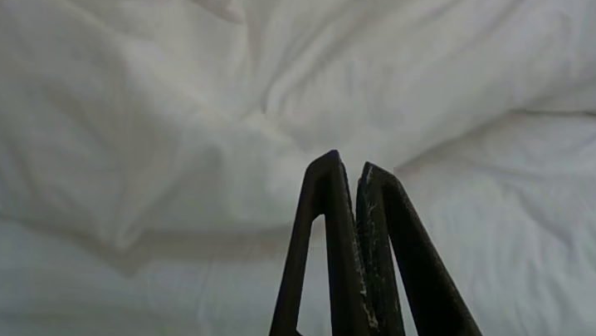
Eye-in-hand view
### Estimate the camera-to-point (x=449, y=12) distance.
It's roughly 44.3 cm from the lens.

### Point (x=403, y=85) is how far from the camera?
About 39.6 cm from the camera.

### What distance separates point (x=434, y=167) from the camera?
The depth is 51.7 cm.

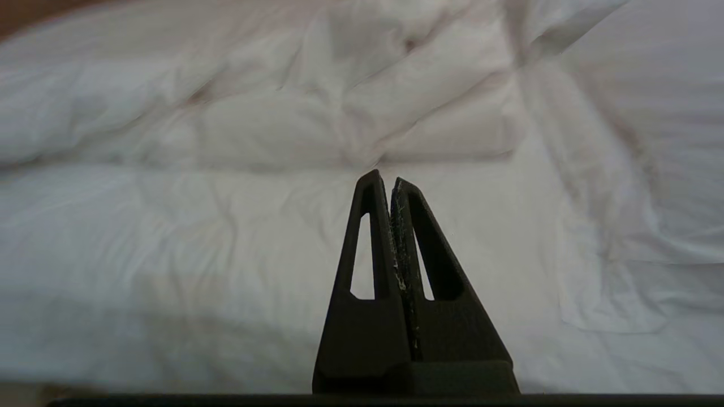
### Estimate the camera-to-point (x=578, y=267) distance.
It's roughly 51.7 cm from the lens.

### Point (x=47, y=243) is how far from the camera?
About 55.0 cm from the camera.

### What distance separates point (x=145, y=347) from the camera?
The depth is 53.3 cm.

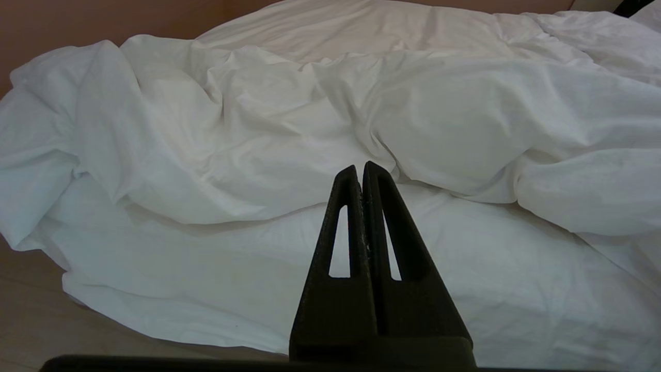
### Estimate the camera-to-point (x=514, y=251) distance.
It's roughly 47.0 cm from the lens.

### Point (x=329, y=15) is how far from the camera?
About 130.7 cm from the camera.

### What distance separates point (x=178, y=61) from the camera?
The depth is 52.6 cm.

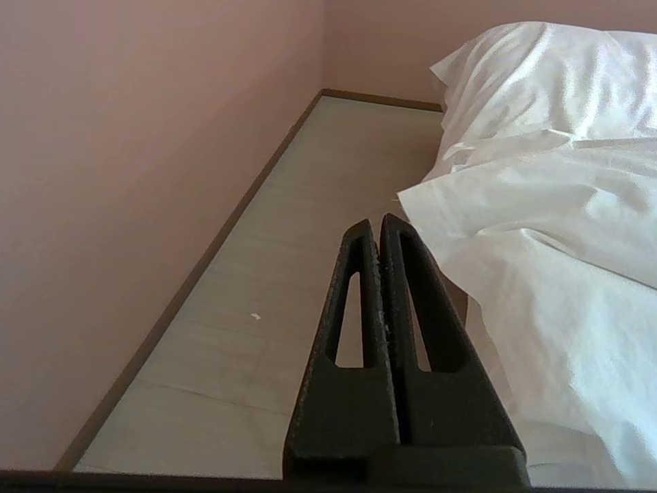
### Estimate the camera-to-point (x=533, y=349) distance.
It's roughly 40.0 cm from the lens.

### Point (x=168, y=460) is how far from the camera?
About 90.3 cm from the camera.

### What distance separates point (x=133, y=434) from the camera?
The depth is 94.1 cm.

